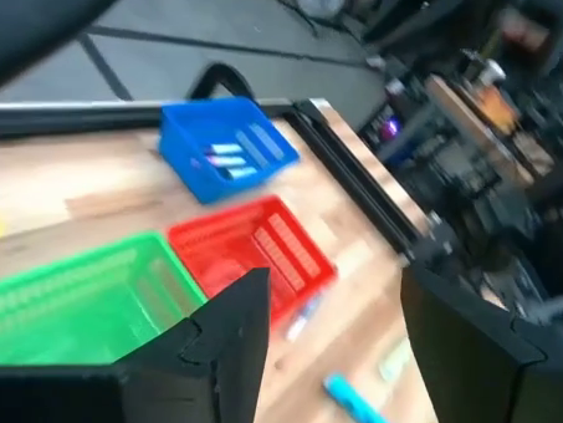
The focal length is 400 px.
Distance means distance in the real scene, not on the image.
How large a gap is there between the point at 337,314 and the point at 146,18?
248.0 cm

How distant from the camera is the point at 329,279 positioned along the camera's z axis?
16.09 inches

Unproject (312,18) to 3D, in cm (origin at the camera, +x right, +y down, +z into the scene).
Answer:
(29.7, -181.2, 377.7)

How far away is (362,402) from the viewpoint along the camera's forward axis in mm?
386

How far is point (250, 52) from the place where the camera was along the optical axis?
292.8 centimetres

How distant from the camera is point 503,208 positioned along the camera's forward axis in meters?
0.53

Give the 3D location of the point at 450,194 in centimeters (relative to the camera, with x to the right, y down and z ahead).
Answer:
(108.1, -10.7, 251.2)

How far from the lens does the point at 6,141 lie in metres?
0.37

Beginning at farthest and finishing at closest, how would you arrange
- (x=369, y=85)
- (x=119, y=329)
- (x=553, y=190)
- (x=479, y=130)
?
(x=369, y=85)
(x=479, y=130)
(x=553, y=190)
(x=119, y=329)

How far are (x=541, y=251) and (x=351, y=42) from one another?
3109 millimetres

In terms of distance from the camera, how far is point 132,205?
0.41 m

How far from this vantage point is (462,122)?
168.4 cm

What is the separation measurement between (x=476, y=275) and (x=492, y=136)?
129.1 cm

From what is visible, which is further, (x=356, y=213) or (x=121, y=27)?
(x=121, y=27)

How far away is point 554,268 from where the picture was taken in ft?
5.89

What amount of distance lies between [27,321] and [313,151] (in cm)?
49.5

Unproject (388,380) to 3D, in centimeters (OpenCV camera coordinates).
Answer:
(12.2, 19.1, 44.7)

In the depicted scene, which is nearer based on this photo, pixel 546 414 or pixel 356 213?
pixel 546 414

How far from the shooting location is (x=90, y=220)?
369mm

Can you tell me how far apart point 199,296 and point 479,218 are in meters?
0.41

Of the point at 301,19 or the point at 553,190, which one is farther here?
the point at 301,19

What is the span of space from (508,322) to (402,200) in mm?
709

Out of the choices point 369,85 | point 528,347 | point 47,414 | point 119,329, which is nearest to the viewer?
point 47,414
